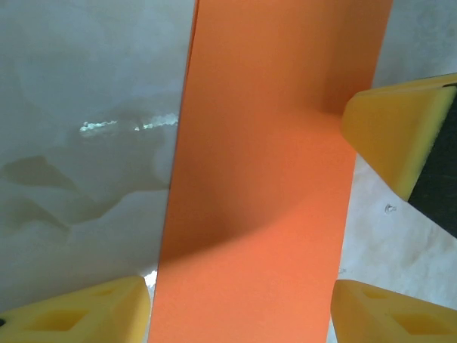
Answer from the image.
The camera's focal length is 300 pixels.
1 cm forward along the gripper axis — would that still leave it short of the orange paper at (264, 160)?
yes
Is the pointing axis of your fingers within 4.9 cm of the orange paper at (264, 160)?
yes
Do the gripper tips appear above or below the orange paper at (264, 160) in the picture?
below
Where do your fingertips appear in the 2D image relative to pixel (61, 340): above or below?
above
